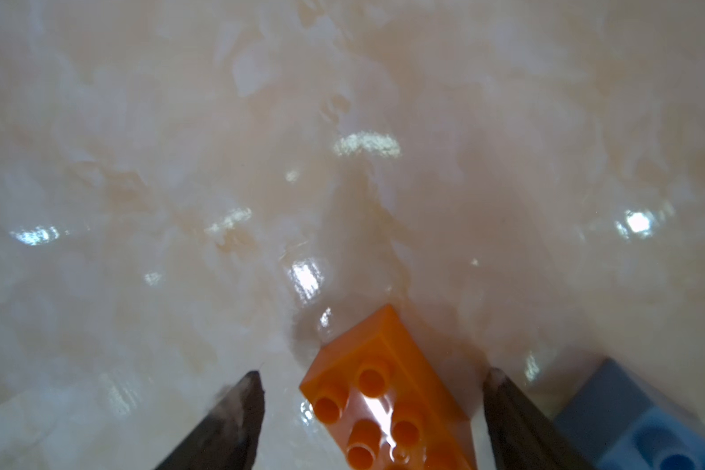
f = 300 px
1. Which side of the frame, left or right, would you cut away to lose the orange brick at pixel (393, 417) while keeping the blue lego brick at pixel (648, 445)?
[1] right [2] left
2
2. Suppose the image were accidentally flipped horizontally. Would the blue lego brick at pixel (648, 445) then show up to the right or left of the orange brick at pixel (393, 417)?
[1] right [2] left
2
